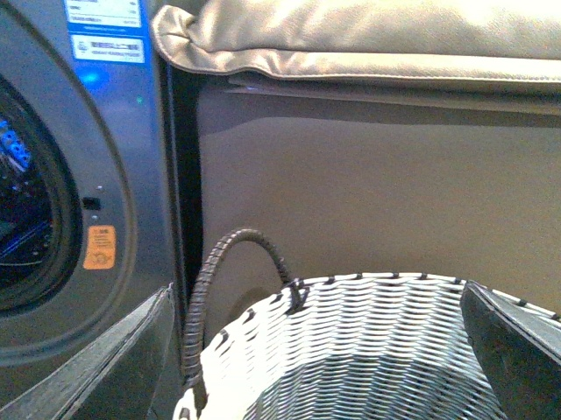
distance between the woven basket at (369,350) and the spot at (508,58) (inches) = 14
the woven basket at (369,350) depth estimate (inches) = 17
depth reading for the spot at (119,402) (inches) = 3
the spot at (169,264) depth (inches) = 17
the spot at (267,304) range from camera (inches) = 12
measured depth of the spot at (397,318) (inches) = 16
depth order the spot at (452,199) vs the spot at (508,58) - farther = spot at (452,199)
